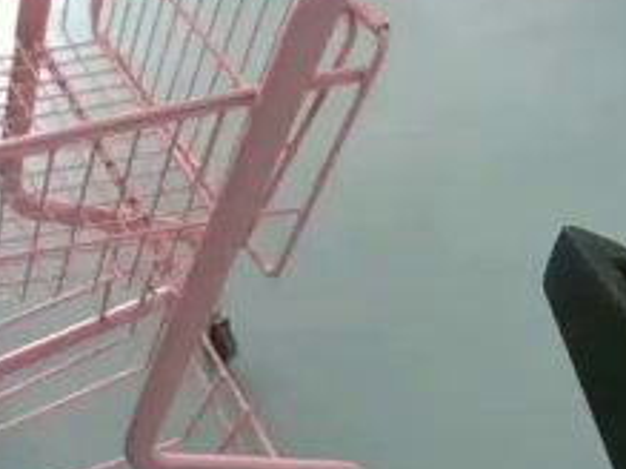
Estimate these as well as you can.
- Quick sanity check: pixel (567, 427) more than 3 m out from the camera? Answer yes or no.
- no
- Quick sanity check: pixel (561, 444) more than 0.99 m out from the camera? Answer yes or no.
- yes
- Quick sanity check: pixel (475, 310) more than 0.7 m out from the camera? Answer yes or no.
- yes
- Quick sanity check: pixel (275, 290) more than 2.3 m out from the camera? Answer yes or no.
- no
- Quick sanity check: pixel (338, 316) more than 0.7 m out from the camera? Answer yes or no.
- yes
- Quick sanity check: pixel (47, 458) more than 0.6 m out from the camera? Answer yes or no.
- yes
